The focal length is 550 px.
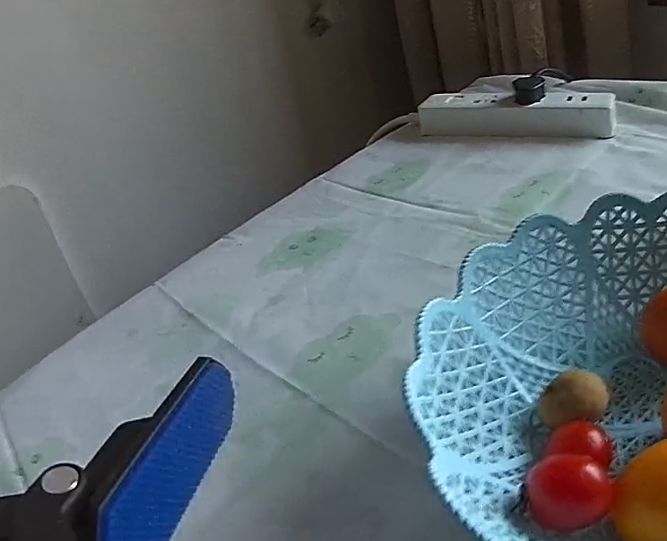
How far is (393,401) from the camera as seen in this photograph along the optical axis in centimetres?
25.2

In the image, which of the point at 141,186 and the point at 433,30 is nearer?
the point at 141,186

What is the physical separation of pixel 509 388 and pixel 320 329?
0.123 meters

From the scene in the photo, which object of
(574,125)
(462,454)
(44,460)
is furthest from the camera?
(574,125)

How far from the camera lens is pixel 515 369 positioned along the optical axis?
0.226m

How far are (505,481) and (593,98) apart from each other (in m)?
0.382

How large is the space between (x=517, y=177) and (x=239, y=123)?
1.485 ft

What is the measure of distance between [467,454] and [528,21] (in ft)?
2.166

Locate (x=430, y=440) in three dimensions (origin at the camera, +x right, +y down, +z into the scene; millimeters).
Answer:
(29, 55, 170)

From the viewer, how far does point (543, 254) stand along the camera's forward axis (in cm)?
24.8

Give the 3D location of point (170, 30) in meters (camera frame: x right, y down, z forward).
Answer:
(-0.218, -0.292, 0.633)

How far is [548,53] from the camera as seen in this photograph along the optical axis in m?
0.686

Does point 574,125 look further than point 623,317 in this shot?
Yes

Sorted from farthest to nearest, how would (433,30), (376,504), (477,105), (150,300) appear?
(433,30)
(477,105)
(150,300)
(376,504)

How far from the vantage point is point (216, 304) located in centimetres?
35.9

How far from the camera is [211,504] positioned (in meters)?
0.227

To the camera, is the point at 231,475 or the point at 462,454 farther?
the point at 231,475

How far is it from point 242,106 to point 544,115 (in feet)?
1.421

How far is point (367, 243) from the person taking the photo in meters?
0.377

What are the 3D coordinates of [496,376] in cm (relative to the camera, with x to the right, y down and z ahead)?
(6.7, 4.6, 22.2)

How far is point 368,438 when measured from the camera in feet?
0.784

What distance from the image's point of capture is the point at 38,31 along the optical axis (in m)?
0.525

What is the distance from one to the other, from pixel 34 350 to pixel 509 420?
60.4cm
